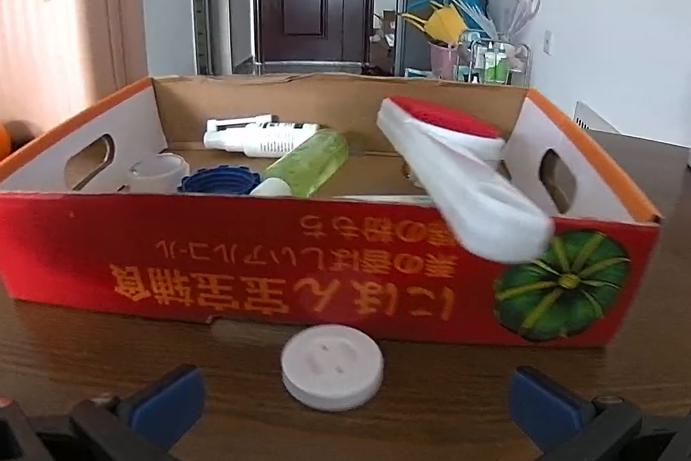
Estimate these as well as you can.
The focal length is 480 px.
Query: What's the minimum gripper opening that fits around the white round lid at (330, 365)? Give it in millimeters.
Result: 40 mm
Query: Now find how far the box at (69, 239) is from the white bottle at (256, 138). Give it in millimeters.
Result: 206 mm
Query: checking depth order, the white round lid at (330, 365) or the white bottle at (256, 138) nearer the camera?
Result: the white round lid
